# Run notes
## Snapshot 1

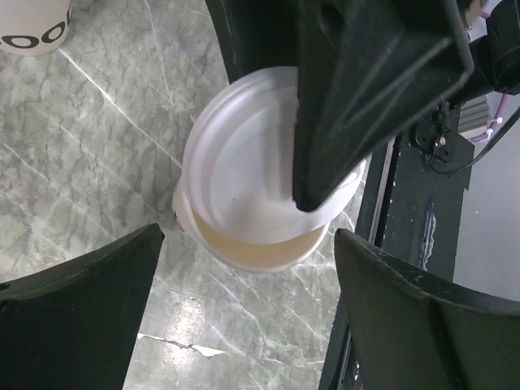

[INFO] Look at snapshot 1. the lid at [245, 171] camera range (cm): 13.1
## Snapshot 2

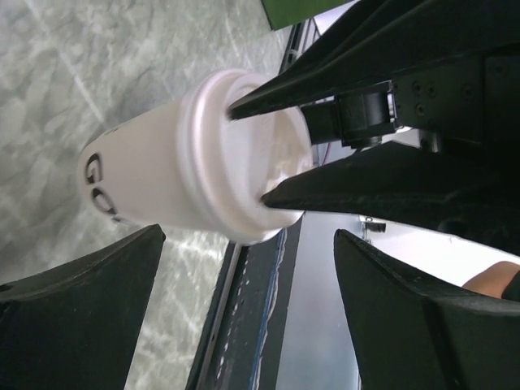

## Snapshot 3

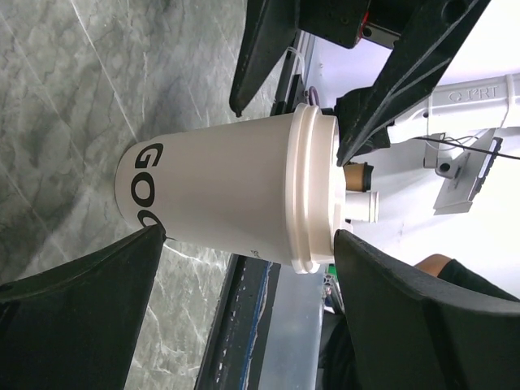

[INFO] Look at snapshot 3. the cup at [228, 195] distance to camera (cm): 14.9
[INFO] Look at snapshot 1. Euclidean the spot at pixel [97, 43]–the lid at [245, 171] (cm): 19.8
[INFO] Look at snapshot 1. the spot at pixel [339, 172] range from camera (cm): 12.3
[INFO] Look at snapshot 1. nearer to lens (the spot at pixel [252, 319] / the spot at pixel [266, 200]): spot at pixel [266, 200]
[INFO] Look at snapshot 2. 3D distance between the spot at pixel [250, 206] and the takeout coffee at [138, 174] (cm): 5.8
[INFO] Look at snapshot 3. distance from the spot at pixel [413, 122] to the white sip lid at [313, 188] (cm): 33.8
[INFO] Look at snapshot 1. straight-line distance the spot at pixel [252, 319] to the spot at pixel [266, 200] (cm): 16.9
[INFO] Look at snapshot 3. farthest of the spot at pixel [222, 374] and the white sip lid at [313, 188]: spot at pixel [222, 374]
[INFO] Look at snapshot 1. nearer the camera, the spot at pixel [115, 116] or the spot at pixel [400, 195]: spot at pixel [115, 116]
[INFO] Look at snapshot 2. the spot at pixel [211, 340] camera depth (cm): 29.3
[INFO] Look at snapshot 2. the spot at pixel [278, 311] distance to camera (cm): 39.8
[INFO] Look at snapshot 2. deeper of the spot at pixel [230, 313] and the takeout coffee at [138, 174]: spot at pixel [230, 313]
